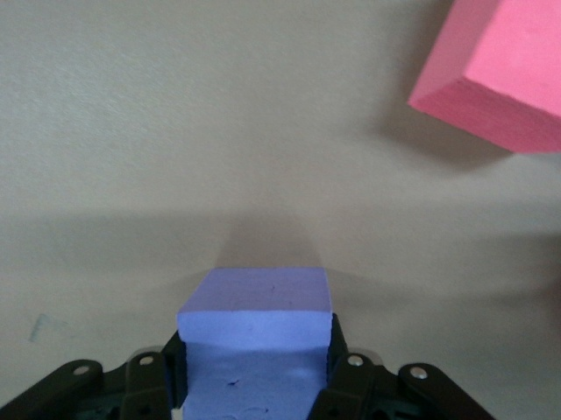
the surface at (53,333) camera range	0.193 m
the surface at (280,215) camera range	0.175 m
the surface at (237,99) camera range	0.167 m
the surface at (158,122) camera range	0.170 m
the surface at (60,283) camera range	0.188 m
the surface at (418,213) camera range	0.171 m
